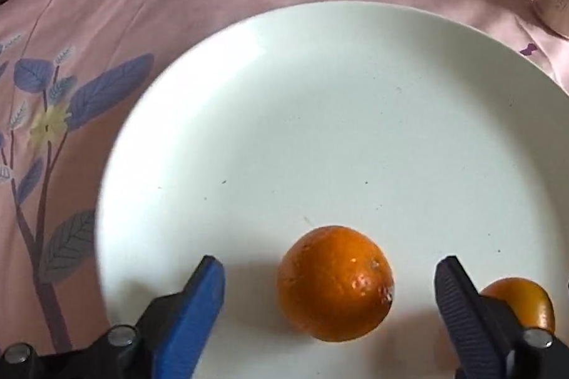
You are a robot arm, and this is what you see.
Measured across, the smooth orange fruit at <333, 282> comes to 0.039 metres.
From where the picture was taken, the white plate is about 0.209 metres away.
